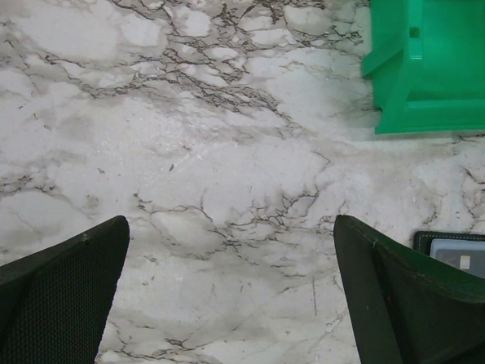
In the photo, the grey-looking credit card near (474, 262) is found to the right of the gripper.
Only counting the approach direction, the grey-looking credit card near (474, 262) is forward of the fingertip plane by 0.049 meters.
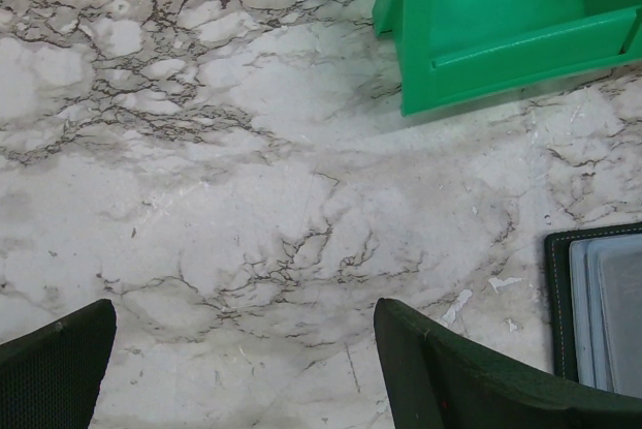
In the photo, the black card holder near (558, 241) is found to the right of the gripper.
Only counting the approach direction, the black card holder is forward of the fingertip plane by 0.080 meters.
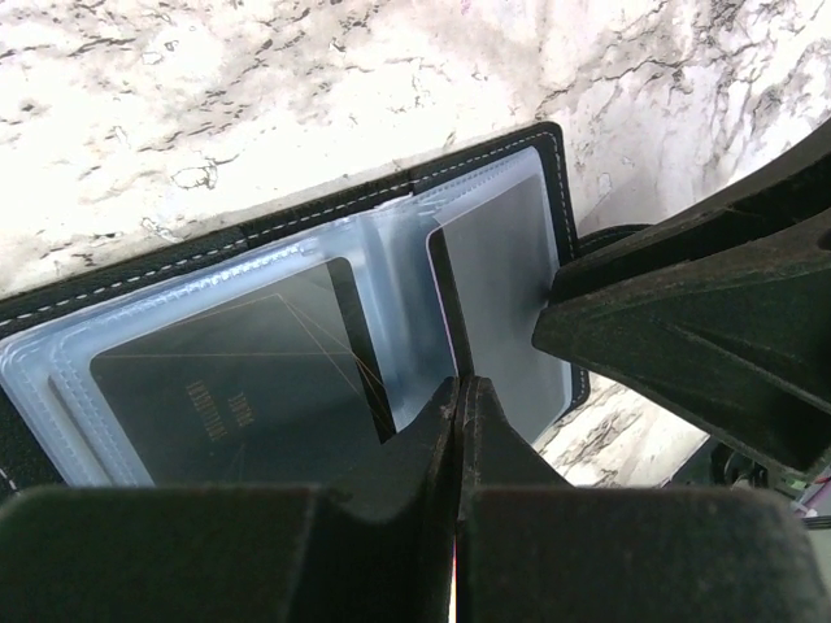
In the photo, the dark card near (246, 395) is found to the left of the gripper.
